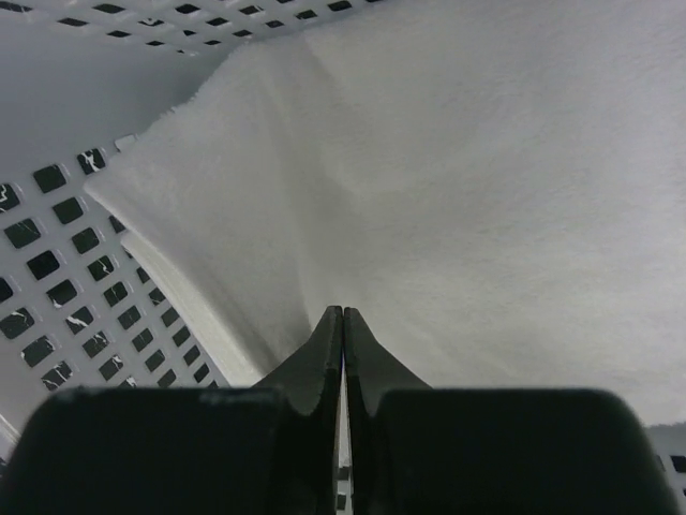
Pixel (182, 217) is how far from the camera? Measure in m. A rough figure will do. 0.12 m
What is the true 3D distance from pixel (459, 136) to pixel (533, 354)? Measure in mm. 96 mm
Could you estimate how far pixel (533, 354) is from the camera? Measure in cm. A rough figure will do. 17 cm
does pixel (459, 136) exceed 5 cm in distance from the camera Yes
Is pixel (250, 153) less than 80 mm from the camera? No
